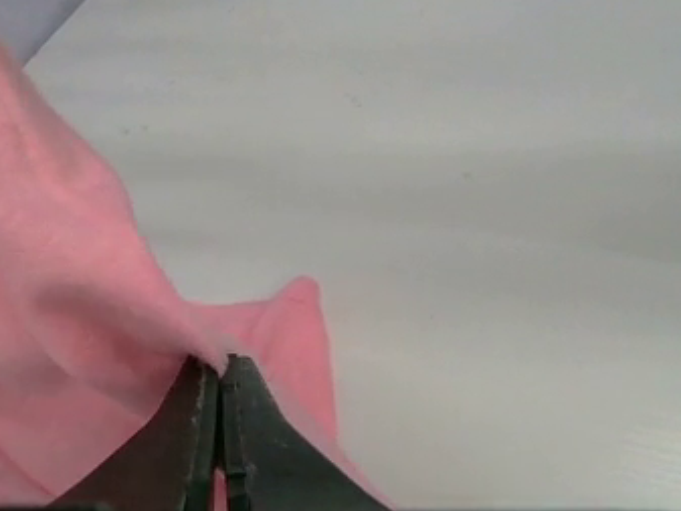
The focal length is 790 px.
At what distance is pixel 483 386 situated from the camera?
0.434m

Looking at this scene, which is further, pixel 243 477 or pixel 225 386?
pixel 225 386

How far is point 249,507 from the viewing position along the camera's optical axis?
0.250 ft

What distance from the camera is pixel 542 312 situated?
1.500 feet

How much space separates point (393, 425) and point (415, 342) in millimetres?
55

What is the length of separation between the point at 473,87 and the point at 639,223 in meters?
0.178

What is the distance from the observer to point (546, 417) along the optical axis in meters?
0.414

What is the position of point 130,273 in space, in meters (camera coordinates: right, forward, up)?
(-0.037, 0.134, -0.003)

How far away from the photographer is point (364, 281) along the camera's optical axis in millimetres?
503

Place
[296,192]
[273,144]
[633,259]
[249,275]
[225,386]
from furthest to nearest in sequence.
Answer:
[273,144], [296,192], [249,275], [633,259], [225,386]

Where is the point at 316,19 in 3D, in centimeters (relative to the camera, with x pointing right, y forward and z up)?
(-2.4, 72.9, 21.6)

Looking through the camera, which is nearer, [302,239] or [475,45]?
[302,239]

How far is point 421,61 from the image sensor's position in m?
0.644

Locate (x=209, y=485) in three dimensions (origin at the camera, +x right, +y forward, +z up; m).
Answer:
(-0.014, 0.084, -0.025)

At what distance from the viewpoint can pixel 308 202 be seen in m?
0.566

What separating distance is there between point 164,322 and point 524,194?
41.7 cm

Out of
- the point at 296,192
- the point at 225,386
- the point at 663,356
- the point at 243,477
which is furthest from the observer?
the point at 296,192

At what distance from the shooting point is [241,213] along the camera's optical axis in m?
0.576

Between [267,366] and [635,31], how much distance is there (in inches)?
14.47

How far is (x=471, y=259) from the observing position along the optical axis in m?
0.496

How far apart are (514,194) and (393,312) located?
0.114m

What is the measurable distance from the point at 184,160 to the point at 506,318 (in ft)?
0.999
